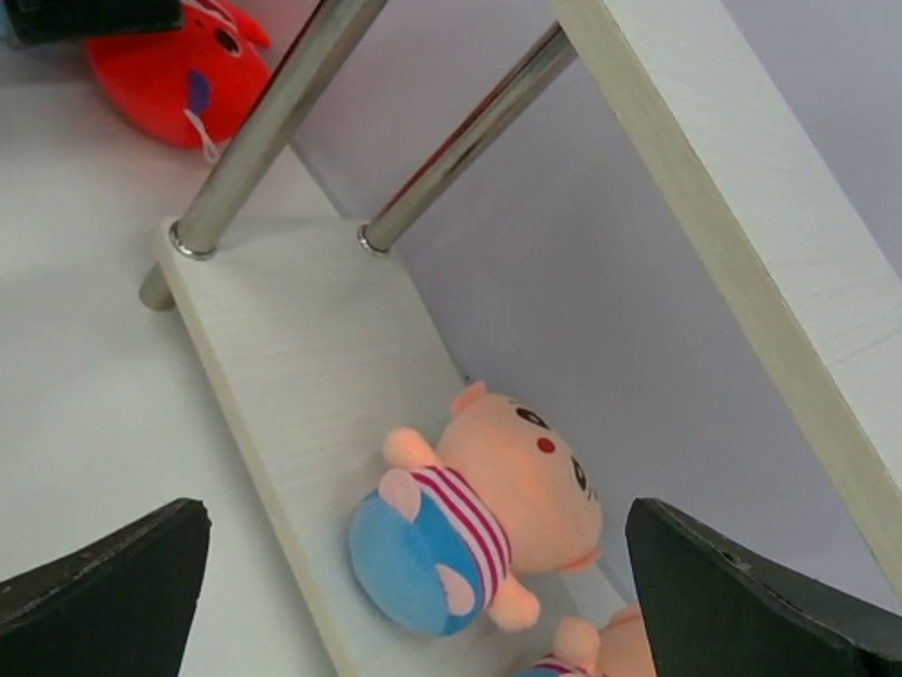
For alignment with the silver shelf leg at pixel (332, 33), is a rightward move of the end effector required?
no
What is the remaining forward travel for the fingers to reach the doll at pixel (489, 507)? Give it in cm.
14.2
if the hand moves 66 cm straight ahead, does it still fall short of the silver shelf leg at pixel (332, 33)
no
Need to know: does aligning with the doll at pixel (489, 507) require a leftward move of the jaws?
no
